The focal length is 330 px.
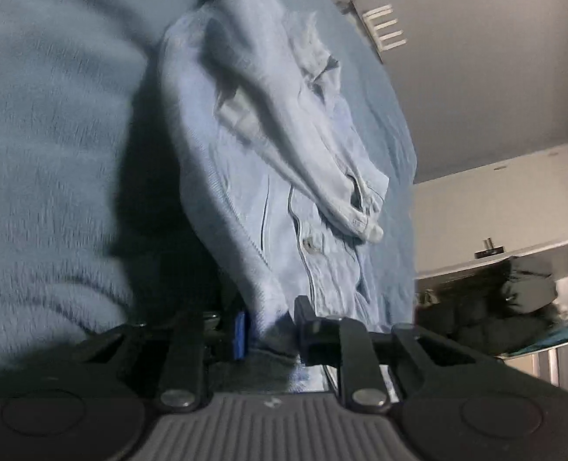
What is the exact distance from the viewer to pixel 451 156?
7.469 ft

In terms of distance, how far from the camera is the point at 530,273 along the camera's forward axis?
1430 millimetres

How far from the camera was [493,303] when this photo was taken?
1492 mm

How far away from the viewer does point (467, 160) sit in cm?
228.4

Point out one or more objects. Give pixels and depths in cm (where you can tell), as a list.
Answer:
- denim jacket [265,178]
- blue fleece blanket [15,130]: 12.4 cm

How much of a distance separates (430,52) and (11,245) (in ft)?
6.92

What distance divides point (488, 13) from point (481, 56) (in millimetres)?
308

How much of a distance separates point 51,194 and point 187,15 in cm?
22.3

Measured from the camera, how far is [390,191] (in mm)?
870

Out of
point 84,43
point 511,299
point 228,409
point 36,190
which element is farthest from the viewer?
point 511,299

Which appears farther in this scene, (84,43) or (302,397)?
(84,43)

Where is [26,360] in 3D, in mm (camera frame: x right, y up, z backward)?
(-122, -63, -109)

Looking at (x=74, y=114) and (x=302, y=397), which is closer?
(x=302, y=397)

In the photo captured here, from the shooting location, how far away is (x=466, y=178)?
2283 mm

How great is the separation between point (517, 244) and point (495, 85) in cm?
109.8

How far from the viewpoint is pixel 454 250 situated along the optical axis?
6.773 feet

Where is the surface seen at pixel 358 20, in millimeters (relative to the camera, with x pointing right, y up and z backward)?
(411, 1121, -1445)

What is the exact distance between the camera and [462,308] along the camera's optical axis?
1.55 meters
